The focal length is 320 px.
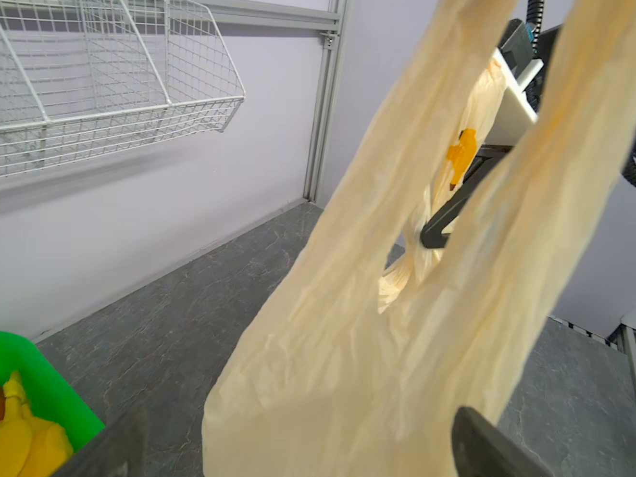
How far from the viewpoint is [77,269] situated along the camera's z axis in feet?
1.496

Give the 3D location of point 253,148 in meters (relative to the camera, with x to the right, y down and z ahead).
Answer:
(-0.141, -0.181, 0.692)

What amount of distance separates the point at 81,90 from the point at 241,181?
344 mm

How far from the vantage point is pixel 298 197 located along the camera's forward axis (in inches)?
36.39

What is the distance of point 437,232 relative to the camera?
9.44 inches

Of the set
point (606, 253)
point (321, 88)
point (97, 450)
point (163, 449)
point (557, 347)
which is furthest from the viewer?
point (321, 88)

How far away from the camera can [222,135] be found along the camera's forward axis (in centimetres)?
60.7

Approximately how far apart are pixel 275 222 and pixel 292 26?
37.4 cm

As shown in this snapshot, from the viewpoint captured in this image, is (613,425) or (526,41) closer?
(526,41)

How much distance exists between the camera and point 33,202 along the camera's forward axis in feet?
1.257

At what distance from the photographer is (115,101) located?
0.417 meters

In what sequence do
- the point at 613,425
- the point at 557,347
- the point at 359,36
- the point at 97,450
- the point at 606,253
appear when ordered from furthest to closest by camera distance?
1. the point at 359,36
2. the point at 606,253
3. the point at 557,347
4. the point at 613,425
5. the point at 97,450

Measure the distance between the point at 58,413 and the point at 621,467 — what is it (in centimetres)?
64.6

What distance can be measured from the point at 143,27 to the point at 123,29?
2.5cm

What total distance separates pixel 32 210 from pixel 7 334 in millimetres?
154

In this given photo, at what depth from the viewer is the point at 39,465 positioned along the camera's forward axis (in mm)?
234

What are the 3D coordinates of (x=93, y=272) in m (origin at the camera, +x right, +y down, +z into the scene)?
(-0.354, 0.051, 0.479)

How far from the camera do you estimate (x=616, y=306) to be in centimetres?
67.5

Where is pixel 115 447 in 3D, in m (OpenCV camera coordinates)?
(-0.050, 0.048, 0.074)

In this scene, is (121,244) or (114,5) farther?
(121,244)

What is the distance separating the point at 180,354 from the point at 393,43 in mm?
704

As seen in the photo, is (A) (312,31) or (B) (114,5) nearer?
(B) (114,5)

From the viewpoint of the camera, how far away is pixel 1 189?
352 millimetres
